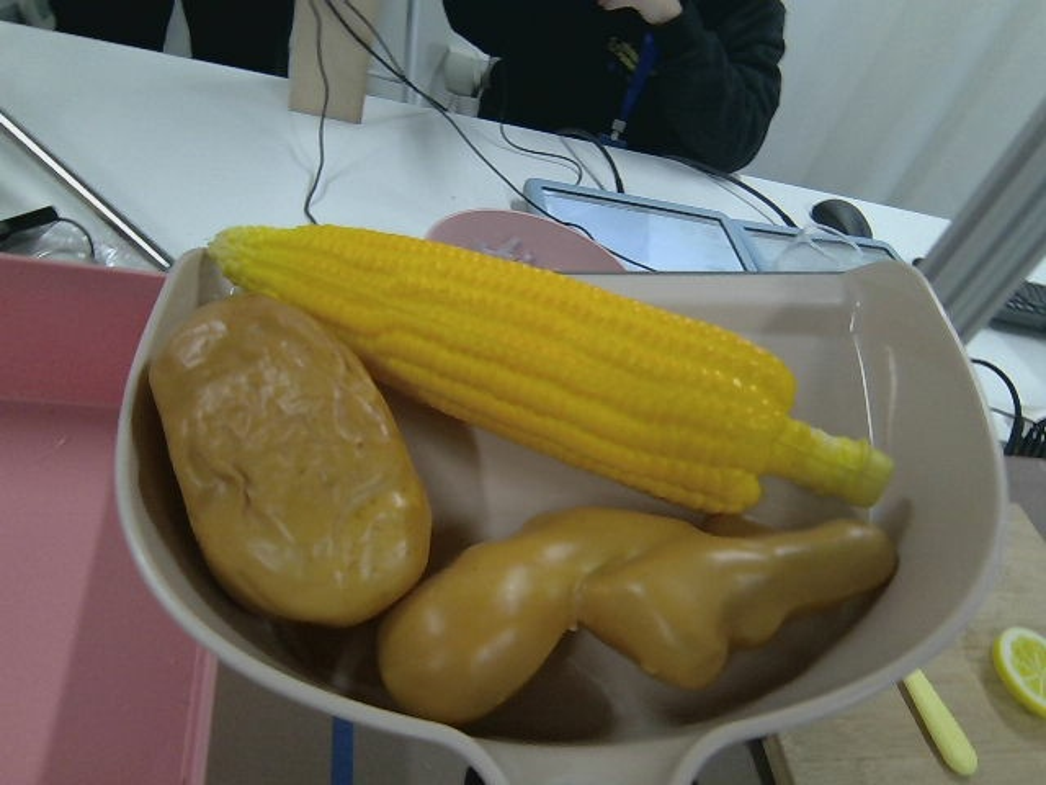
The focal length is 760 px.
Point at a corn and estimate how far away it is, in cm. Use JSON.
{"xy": [656, 399], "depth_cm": 18.0}
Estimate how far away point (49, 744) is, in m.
0.328
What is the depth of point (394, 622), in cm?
15.9
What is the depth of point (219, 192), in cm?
81.3
